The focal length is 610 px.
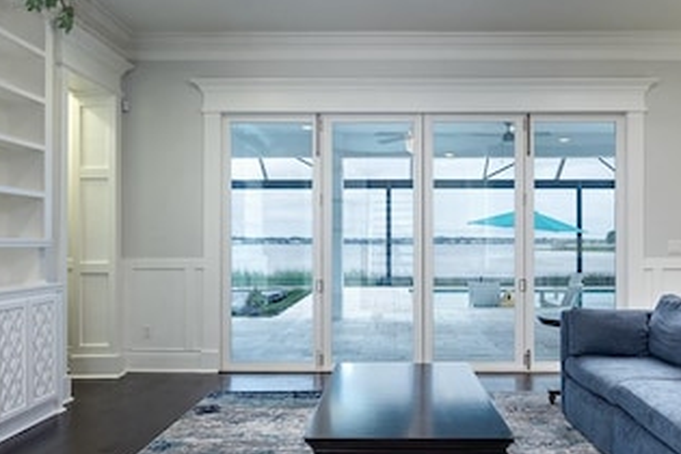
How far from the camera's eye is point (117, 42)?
17.3ft

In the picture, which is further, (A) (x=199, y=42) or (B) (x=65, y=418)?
(A) (x=199, y=42)

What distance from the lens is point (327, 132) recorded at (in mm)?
5392

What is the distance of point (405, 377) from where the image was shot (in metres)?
3.00

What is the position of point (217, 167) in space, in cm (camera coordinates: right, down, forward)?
(-106, -52, 546)

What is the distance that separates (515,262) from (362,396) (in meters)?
3.08

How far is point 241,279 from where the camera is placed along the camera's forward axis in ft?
18.0

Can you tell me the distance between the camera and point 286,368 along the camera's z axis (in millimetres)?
5389

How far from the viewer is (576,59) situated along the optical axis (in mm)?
5213

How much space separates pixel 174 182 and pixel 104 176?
568 millimetres

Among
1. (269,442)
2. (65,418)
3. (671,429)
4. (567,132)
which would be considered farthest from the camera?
(567,132)

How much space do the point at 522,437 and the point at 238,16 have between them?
3.77m

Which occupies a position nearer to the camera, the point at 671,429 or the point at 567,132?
the point at 671,429

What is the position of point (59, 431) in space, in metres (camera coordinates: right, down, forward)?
(-1.71, 1.26, 3.88)

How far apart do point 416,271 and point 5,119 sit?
328cm

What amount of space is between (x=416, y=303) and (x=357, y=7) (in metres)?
2.52

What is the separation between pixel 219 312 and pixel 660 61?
4.49 m

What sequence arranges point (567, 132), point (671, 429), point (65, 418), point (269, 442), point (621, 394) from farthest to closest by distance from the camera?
point (567, 132) > point (65, 418) > point (269, 442) > point (621, 394) > point (671, 429)

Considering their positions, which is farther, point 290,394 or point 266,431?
point 290,394

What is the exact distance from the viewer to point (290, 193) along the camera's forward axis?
5.46 metres

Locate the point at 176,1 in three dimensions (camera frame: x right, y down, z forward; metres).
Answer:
(-1.21, -1.69, 4.68)

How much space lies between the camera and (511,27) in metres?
5.00

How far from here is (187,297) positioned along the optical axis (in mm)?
5472
